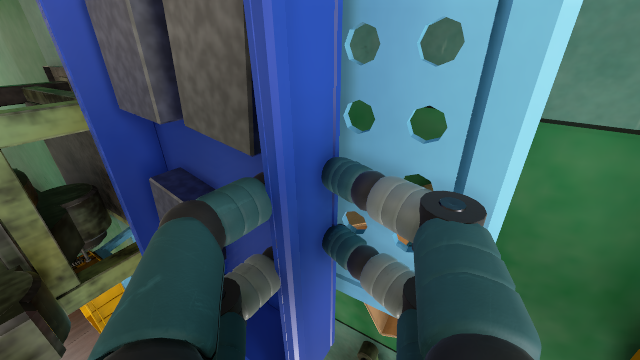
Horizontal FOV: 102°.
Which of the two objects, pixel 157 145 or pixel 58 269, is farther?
pixel 58 269

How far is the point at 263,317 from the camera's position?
0.20m

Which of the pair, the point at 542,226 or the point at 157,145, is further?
the point at 542,226

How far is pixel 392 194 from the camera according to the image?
3.38 inches

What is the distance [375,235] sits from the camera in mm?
145

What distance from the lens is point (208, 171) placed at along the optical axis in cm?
18.6

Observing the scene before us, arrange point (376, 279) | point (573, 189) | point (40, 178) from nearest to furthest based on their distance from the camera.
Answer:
point (376, 279)
point (573, 189)
point (40, 178)

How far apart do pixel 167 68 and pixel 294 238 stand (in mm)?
120

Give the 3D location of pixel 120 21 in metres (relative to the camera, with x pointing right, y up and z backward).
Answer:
(-0.099, 0.079, -0.130)

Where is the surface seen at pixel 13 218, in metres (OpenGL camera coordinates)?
(-0.816, -0.102, -0.698)

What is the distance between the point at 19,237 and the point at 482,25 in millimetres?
1096

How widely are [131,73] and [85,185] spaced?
1.37 meters

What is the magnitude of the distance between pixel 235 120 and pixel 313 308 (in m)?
0.10

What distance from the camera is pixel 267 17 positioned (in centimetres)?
6.5

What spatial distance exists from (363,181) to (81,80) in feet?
0.63

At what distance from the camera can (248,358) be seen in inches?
6.81

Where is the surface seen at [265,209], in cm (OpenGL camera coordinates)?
(-1.9, -1.0, -9.0)

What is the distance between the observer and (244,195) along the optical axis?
85mm

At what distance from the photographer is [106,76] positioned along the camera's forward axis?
0.574ft

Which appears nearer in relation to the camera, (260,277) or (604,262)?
(260,277)

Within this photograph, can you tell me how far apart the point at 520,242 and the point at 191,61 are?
0.64 metres

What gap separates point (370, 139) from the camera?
0.403ft

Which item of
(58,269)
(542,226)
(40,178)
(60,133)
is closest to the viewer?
(542,226)
